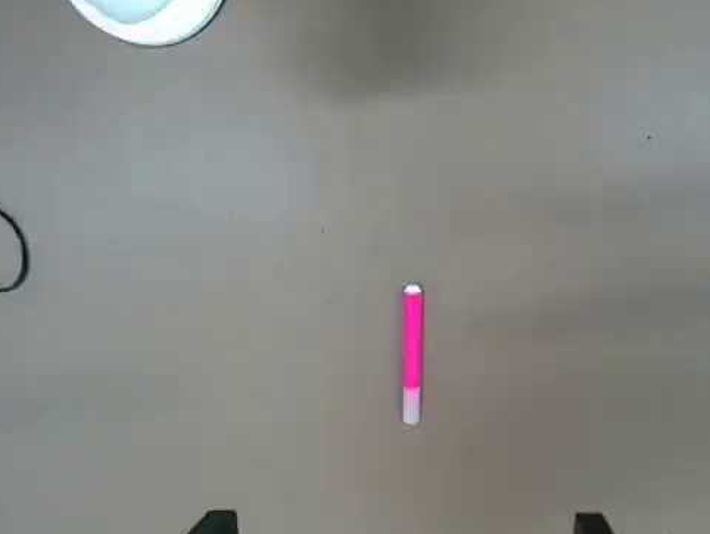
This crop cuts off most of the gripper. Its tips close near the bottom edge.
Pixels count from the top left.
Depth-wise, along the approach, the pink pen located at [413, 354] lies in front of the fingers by 38.2 cm.
